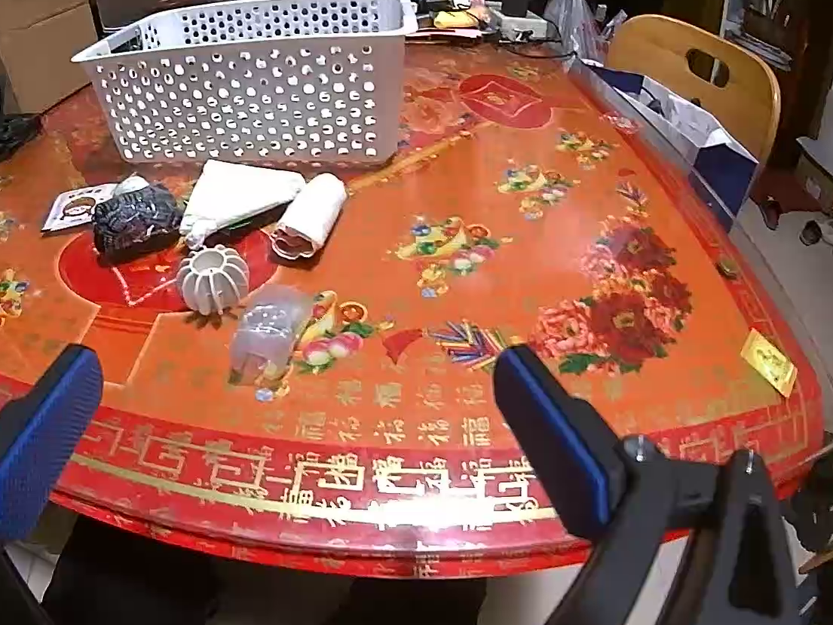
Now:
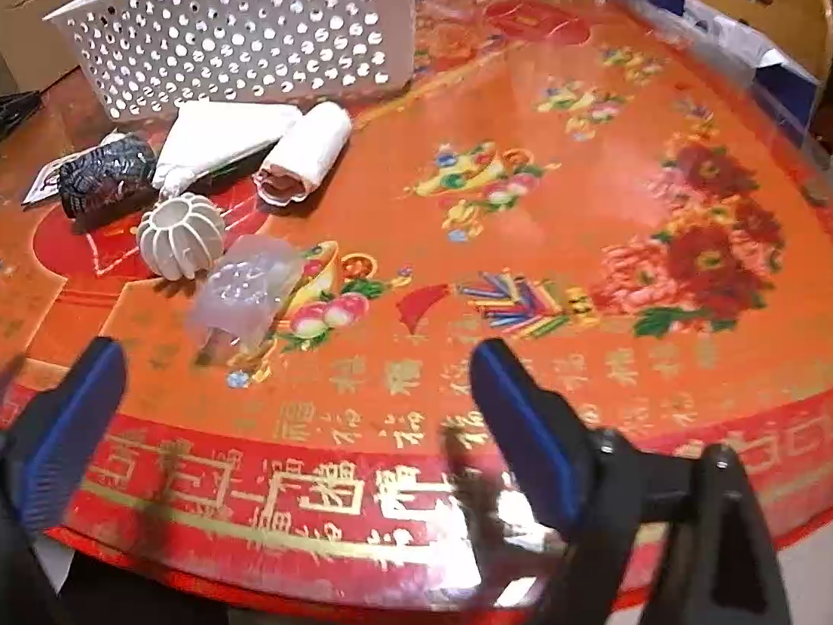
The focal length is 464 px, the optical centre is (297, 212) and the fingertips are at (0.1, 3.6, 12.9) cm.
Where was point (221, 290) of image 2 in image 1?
[255, 326]
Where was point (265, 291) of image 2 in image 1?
[289, 328]
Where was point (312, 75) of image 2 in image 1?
[313, 144]
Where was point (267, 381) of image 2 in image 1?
[288, 396]
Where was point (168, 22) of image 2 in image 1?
[194, 84]
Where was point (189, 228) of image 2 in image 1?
[225, 275]
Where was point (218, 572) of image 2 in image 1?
[258, 538]
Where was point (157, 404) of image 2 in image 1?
[200, 413]
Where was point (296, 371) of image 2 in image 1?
[309, 389]
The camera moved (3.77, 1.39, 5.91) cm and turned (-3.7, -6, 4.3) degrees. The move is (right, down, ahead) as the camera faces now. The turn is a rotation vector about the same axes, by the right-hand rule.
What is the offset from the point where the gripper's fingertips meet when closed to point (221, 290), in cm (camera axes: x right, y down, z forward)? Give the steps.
Match in image 1: (255, 326)
Lens distortion: small
Without the rotation = (255, 326) rotated by (3.7, 6, -4.3) degrees = (311, 295)
Parallax in x = 311 - 221 = 90 px
Pixels from centre = 311 - 297 = 14 px
Depth = (focal length * move right - pixels from centre * move ahead) / parallax = (464 * 3.77 - 14 * 5.91) / 90 = (1749.28 - 82.74) / 90 = 1666.54 / 90 = 18.5 cm
Right of the camera = (x - centre x) * depth / focal length = (221 - 297) * 18.5 / 464 = -3.0 cm
Down from the camera = (y - centre y) * depth / focal length = (290 - 212) * 18.5 / 464 = 3.1 cm
Offset = (right, down, depth) - fingertips = (-3.0, 3.1, 18.5) - (0.1, 3.6, 12.9) = (-3.1, -0.5, 5.6) cm
Between the fingers? no
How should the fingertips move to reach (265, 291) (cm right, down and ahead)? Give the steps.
Match in image 1: (289, 328)
Lens distortion: small
Without the rotation = (289, 328) rotated by (3.7, 6, -4.3) degrees = (345, 296)
Parallax in x = 345 - 265 = 80 px
Pixels from centre = 345 - 297 = 48 px
Depth = (focal length * move right - pixels from centre * move ahead) / parallax = (464 * 3.77 - 48 * 5.91) / 80 = (1749.28 - 283.68) / 80 = 1465.6 / 80 = 18.3 cm
Right of the camera = (x - centre x) * depth / focal length = (265 - 297) * 18.3 / 464 = -1.3 cm
Down from the camera = (y - centre y) * depth / focal length = (291 - 212) * 18.3 / 464 = 3.1 cm
Offset = (right, down, depth) - fingertips = (-1.3, 3.1, 18.3) - (0.1, 3.6, 12.9) = (-1.4, -0.5, 5.4) cm
Between the fingers? no
